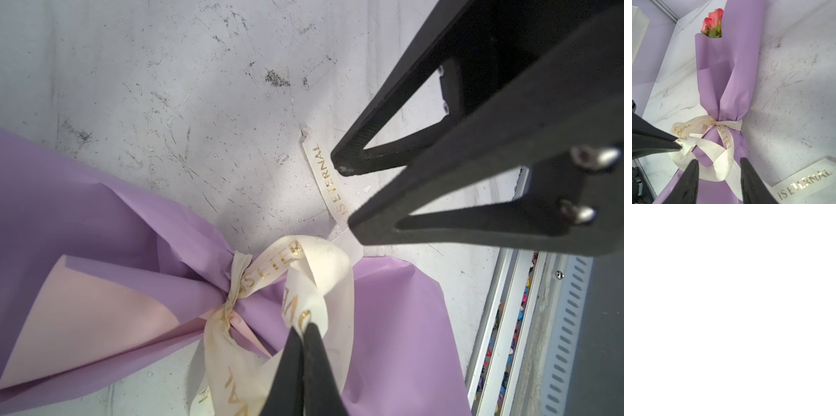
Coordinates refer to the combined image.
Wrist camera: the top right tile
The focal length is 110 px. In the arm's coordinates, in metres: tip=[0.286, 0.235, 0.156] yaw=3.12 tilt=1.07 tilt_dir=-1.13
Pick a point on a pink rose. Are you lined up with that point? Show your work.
Pink rose: pixel (713, 20)
Spot straight below the gripper: (768, 159)
Gap right in the picture ≈ -0.061 m
Gap up in the picture ≈ 0.311 m
Picture right, in the arm's axes = (cos(yaw), sin(yaw)) = (cos(3.12), sin(3.12)) = (-1.000, 0.022)
Picture up, in the arm's axes = (-sin(yaw), cos(yaw)) = (-0.022, -1.000)
Move = gap right × picture right + gap up × picture up = -0.061 × (-1.000, 0.022) + 0.311 × (-0.022, -1.000) = (0.054, -0.312) m
Target = tip + move = (0.286, 0.235) + (0.054, -0.312) = (0.340, -0.077) m
Distance to move = √(0.054² + (-0.312)²) = 0.317 m
Lined up (within 0.02 m)? 0.317 ≥ 0.02, so no
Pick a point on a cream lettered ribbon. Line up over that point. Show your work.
Cream lettered ribbon: pixel (723, 123)
Spot straight below the gripper: (768, 159)
Gap right in the picture ≈ -0.043 m
Gap up in the picture ≈ 0.051 m
Picture right, in the arm's axes = (cos(yaw), sin(yaw)) = (cos(3.12), sin(3.12)) = (-1.000, 0.022)
Picture up, in the arm's axes = (-sin(yaw), cos(yaw)) = (-0.022, -1.000)
Move = gap right × picture right + gap up × picture up = -0.043 × (-1.000, 0.022) + 0.051 × (-0.022, -1.000) = (0.042, -0.052) m
Target = tip + move = (0.286, 0.235) + (0.042, -0.052) = (0.328, 0.183) m
Distance to move = √(0.042² + (-0.052)²) = 0.067 m
Lined up before moving (within 0.02 m)? 0.067 ≥ 0.02, so no
